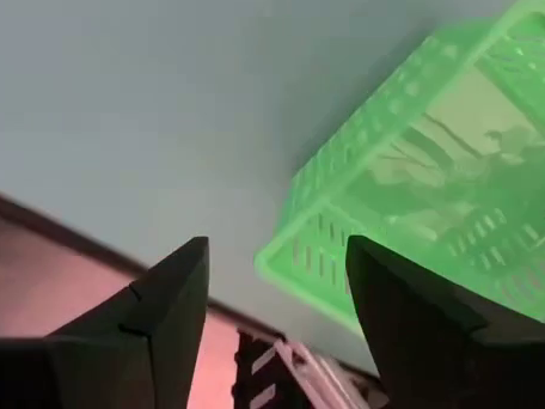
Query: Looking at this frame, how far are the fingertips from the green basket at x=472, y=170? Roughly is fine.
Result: 11 cm
